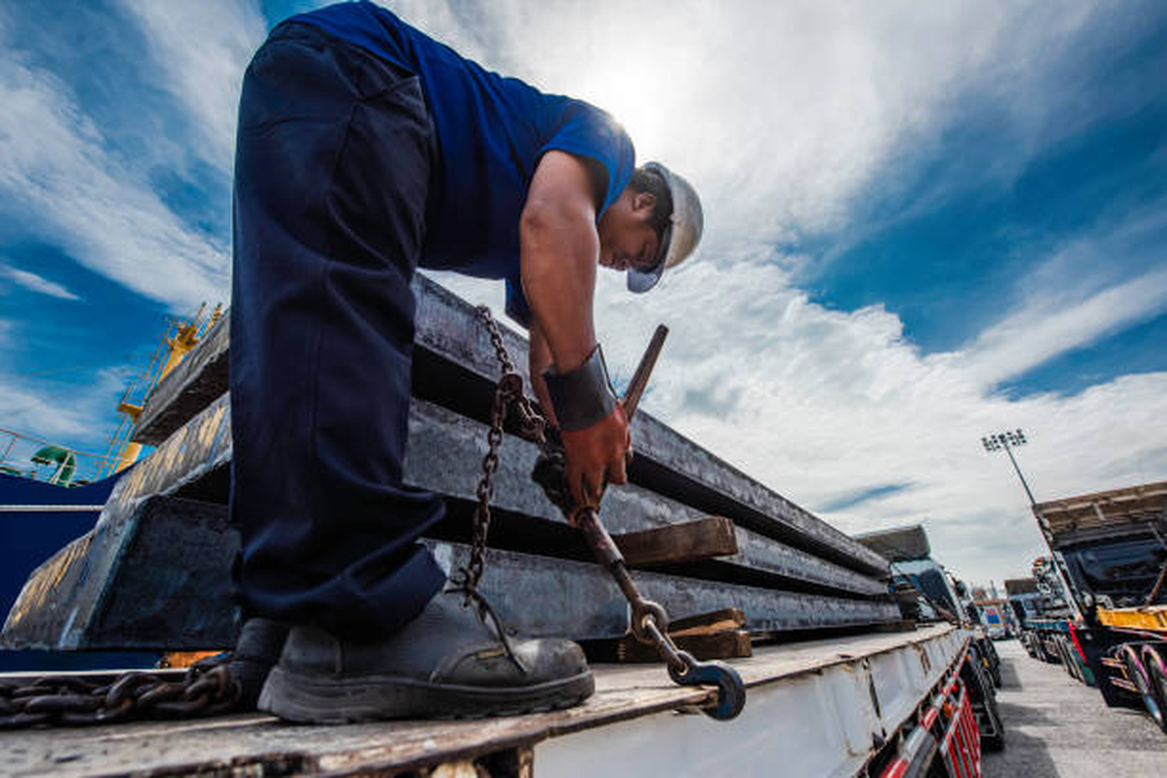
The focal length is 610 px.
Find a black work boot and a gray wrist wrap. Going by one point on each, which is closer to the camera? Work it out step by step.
Black work boot: at (424, 670), depth ≈ 61.6 cm
Gray wrist wrap: at (582, 393), depth ≈ 90.0 cm
Compare the depths: 61.6 < 90.0
Closer to the camera: black work boot
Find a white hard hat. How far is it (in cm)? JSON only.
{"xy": [674, 231], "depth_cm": 129.3}
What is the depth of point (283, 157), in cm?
70.5
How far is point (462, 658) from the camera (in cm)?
62.6
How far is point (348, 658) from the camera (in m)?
0.600
